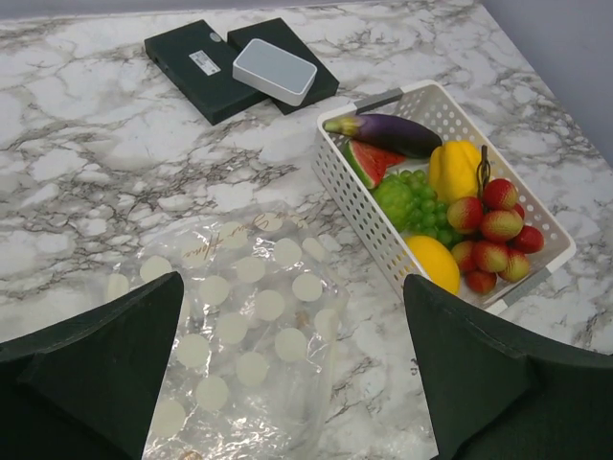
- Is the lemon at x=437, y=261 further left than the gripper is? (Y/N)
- N
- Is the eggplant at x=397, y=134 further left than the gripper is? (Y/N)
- N
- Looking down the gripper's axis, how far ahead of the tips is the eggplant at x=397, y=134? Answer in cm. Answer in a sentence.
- The along-axis distance from the fingertips to the eggplant at x=397, y=134 works out to 32.8 cm.
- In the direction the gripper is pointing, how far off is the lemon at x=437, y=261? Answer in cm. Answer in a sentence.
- The forward offset of the lemon at x=437, y=261 from the gripper's fingertips along the tool axis is 16.3 cm.
